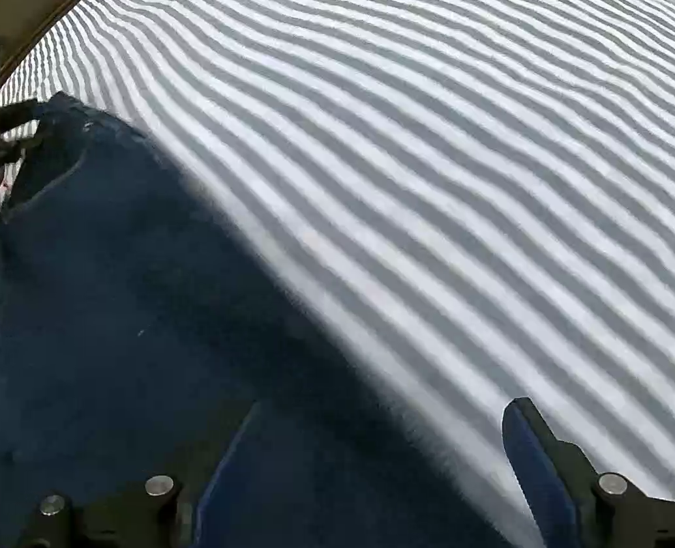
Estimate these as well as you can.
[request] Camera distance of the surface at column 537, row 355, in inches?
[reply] approx. 5.8 inches
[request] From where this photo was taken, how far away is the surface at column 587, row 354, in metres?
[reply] approx. 0.140 metres
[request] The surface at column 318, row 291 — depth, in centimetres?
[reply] approx. 18.5 centimetres
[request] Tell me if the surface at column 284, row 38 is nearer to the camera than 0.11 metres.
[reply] nope
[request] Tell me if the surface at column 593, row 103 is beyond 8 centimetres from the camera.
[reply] yep
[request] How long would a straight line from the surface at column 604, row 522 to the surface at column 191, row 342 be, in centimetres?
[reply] approx. 17.2 centimetres
